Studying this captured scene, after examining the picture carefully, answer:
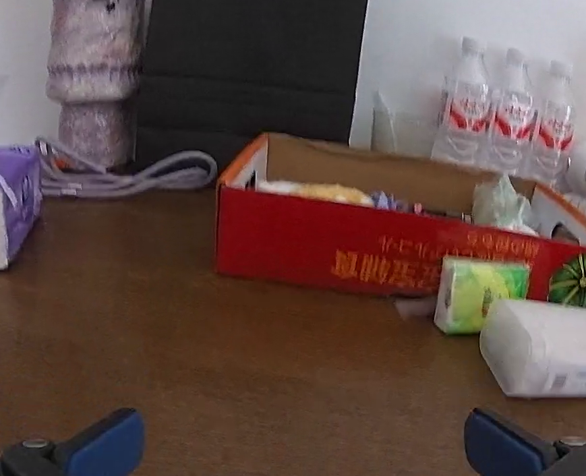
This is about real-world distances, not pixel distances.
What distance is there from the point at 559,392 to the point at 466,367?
0.206 feet

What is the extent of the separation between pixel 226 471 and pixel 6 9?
75.7 cm

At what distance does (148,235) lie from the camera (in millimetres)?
438

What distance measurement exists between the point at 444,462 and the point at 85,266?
292 millimetres

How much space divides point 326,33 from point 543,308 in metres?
0.379

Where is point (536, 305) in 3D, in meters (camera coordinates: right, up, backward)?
(0.157, -0.041, -0.297)

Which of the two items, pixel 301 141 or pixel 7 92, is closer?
pixel 301 141

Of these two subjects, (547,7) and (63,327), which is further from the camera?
(547,7)

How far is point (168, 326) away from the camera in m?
0.307

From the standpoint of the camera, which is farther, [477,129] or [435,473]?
[477,129]

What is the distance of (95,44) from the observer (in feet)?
1.801

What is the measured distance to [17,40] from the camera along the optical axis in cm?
65.0

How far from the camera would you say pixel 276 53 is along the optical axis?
1.784ft

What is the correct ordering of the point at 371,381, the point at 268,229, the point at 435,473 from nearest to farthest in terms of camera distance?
the point at 435,473 < the point at 371,381 < the point at 268,229

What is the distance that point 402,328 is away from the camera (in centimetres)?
33.8

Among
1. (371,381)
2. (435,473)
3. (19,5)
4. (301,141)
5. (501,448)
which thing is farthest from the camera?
(19,5)

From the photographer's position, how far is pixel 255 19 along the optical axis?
0.535 metres

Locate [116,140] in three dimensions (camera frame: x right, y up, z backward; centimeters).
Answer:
(-22.8, 13.0, -62.1)

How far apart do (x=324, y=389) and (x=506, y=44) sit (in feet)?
1.830

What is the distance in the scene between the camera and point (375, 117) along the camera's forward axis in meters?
0.626

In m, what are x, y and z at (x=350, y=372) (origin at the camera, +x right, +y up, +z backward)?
(0.033, -0.078, -0.284)

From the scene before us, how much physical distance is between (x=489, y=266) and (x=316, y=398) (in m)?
0.157

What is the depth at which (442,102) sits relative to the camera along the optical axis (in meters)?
0.622
